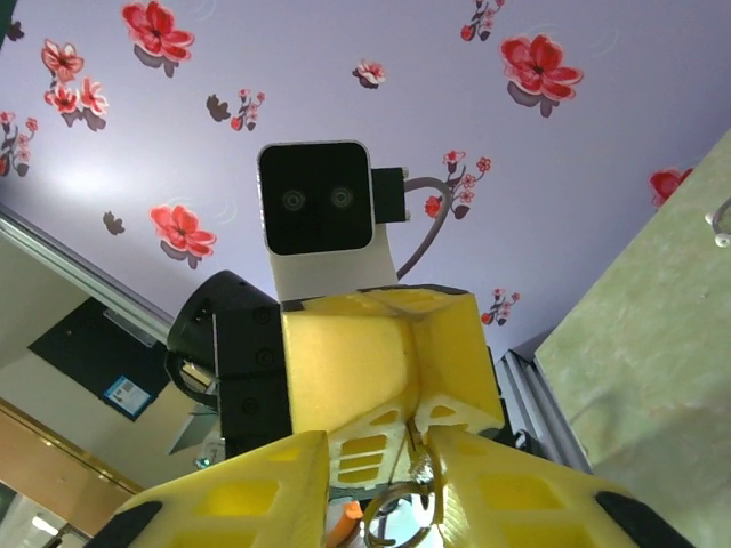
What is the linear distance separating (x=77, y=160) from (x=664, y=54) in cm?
89.1

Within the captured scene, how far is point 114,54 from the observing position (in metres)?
0.677

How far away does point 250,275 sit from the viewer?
0.734m

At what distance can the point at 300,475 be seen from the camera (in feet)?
0.237

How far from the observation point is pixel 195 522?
0.060m

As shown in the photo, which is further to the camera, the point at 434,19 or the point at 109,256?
the point at 109,256

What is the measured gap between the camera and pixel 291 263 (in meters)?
0.174

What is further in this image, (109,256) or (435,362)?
(109,256)

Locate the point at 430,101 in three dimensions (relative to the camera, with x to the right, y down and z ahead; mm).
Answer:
(87, -247, 630)

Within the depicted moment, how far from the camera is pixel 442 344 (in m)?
0.091

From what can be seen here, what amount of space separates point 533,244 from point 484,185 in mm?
115

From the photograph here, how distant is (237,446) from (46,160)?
810 millimetres

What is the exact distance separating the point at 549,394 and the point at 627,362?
0.123 m

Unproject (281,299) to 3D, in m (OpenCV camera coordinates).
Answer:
(-0.034, 0.010, 0.176)

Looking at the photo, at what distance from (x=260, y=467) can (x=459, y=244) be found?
0.623 meters

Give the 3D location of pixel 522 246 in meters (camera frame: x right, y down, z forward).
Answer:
(0.228, -0.043, 0.660)

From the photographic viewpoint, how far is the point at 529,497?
66 mm

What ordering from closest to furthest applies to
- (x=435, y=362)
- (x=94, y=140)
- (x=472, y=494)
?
1. (x=472, y=494)
2. (x=435, y=362)
3. (x=94, y=140)

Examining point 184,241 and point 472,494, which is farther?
point 184,241

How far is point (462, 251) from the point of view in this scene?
0.675 meters

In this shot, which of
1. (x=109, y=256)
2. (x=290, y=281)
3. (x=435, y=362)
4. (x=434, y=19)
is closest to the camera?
(x=435, y=362)

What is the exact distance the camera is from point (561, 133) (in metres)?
0.615

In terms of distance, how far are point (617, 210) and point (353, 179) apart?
0.586 meters
